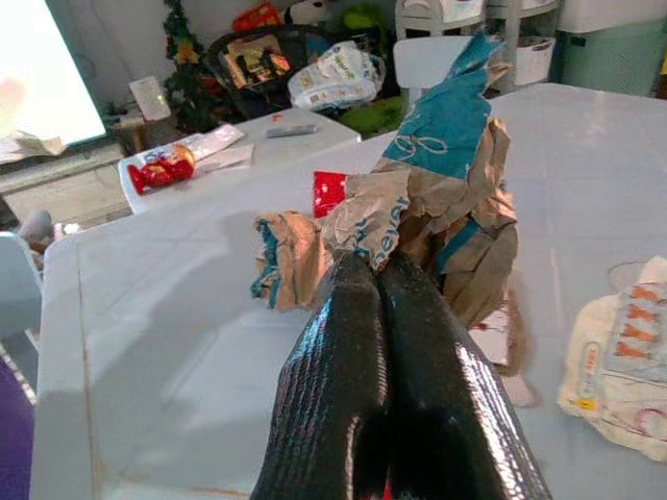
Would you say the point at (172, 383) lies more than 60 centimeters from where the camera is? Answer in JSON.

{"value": false}

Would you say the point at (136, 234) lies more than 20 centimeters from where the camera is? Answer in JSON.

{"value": true}

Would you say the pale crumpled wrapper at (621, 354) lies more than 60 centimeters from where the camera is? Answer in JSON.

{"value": false}

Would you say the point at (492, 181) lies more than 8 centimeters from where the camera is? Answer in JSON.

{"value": true}

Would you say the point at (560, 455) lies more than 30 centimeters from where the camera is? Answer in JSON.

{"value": false}

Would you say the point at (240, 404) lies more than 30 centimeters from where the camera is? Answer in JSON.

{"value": false}

